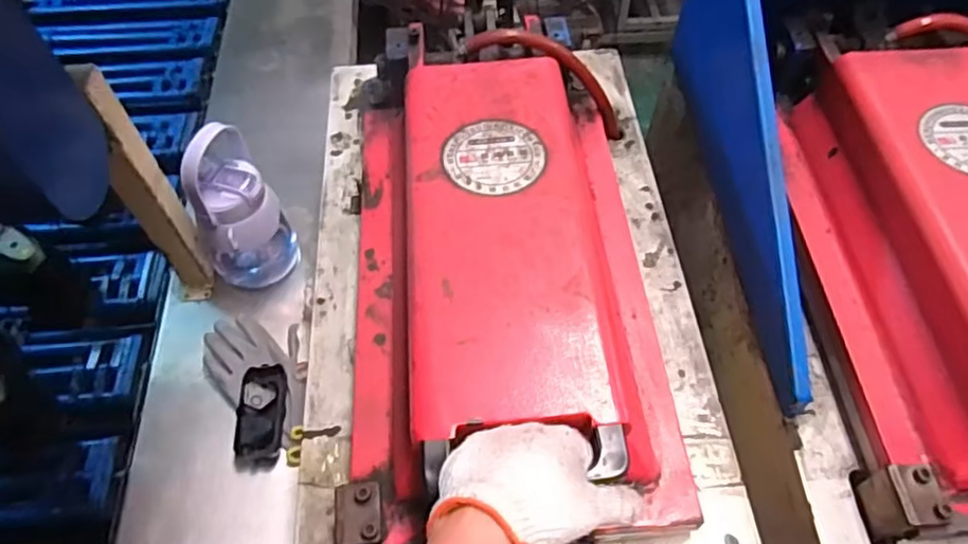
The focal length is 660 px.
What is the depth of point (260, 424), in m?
0.763
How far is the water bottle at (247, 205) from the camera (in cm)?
82.5
